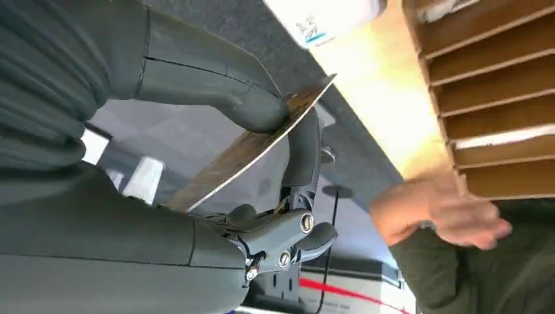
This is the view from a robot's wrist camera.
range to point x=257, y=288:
42.2 in
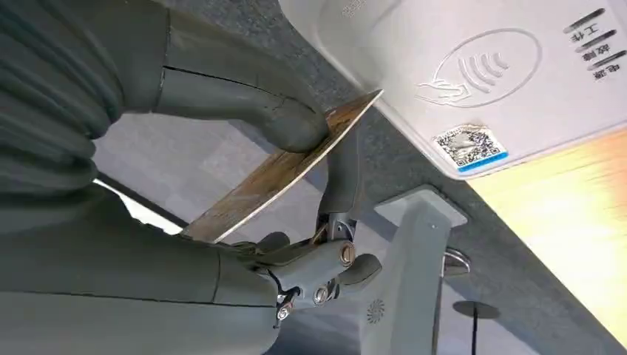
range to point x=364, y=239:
69.2 in
